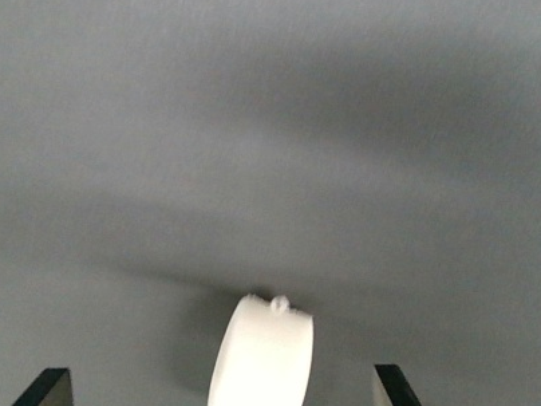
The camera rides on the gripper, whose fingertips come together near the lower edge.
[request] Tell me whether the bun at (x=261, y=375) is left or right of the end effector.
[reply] right
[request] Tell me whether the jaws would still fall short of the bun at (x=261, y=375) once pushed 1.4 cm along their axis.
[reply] Yes.
